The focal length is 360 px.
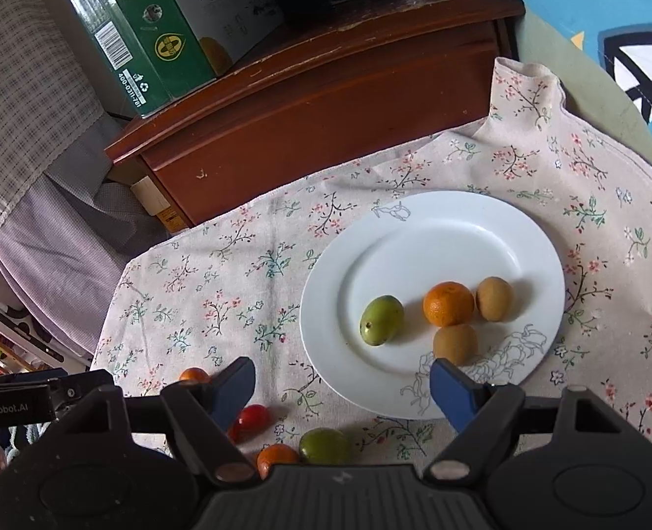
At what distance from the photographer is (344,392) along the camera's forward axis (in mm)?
237

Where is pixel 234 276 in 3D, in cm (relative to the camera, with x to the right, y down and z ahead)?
(-9.9, 1.2, 38.7)

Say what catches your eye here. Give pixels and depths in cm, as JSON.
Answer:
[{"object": "mango", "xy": [380, 319], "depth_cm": 24.9}, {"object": "plate", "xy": [534, 242], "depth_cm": 25.2}, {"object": "table", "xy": [642, 291], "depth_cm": 19.2}, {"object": "mandarin", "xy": [448, 303], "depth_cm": 22.9}]

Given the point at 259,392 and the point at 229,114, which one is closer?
the point at 259,392

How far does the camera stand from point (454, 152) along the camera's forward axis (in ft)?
1.196

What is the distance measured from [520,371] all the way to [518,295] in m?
0.062

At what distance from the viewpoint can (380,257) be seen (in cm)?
31.6

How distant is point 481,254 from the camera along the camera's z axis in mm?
276

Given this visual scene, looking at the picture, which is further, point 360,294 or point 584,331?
point 360,294

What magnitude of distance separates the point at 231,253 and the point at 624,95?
0.402m

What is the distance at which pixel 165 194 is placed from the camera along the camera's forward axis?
45.7 cm

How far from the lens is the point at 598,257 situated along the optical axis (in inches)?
9.10

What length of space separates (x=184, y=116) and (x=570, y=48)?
37.5 cm

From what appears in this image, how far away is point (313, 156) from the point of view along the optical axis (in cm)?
41.7

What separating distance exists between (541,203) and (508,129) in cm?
11.6

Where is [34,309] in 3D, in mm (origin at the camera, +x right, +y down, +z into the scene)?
(-635, 88, 607)

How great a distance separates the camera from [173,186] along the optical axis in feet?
1.447
